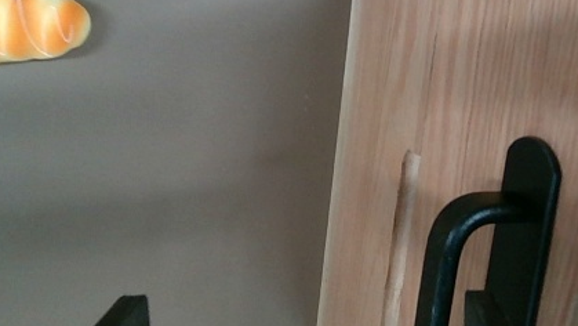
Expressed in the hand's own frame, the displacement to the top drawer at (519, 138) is 7.4 centimeters right, 3.6 centimeters up and 3.0 centimeters forward.
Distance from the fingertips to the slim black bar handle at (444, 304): 5.8 centimeters.
